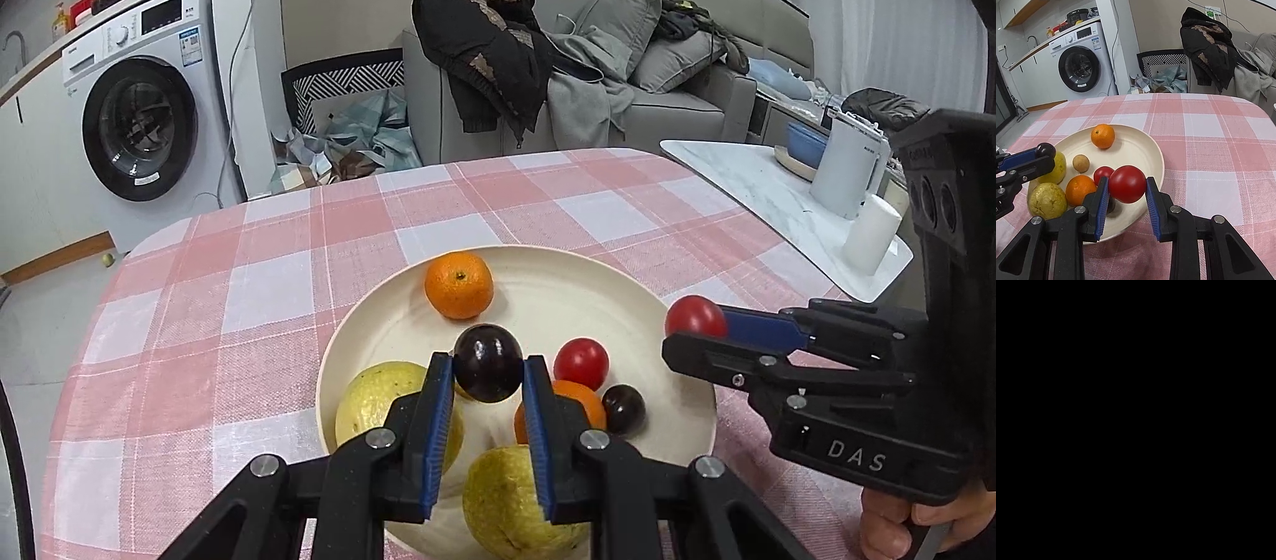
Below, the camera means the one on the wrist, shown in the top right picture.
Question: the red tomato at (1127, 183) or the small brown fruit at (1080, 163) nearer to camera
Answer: red tomato

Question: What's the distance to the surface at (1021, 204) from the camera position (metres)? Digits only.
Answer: 0.168

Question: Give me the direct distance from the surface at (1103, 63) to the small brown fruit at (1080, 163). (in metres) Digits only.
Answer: 1.201

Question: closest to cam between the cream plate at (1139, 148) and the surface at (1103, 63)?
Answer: cream plate at (1139, 148)

